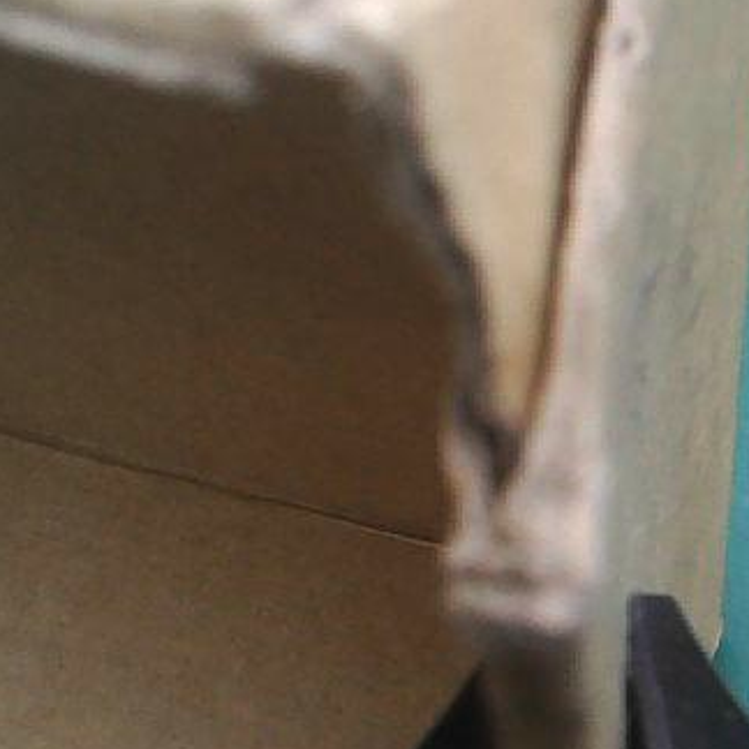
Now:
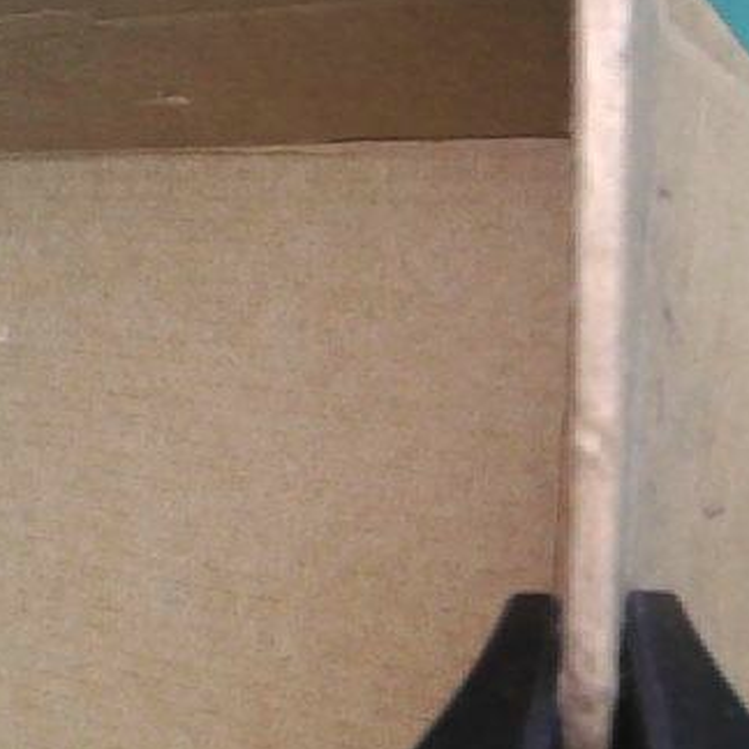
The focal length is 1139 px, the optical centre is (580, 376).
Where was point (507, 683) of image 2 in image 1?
on the gripper
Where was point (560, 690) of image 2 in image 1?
on the gripper
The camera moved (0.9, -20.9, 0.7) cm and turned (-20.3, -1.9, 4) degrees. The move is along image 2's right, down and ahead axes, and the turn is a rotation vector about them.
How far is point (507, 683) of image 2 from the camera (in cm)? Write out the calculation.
In image 1: it moves with the camera, so can't triangulate
Estimated depth ≈ 9.7 cm
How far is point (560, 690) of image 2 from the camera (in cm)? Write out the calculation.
In image 1: it moves with the camera, so can't triangulate
Estimated depth ≈ 9.9 cm
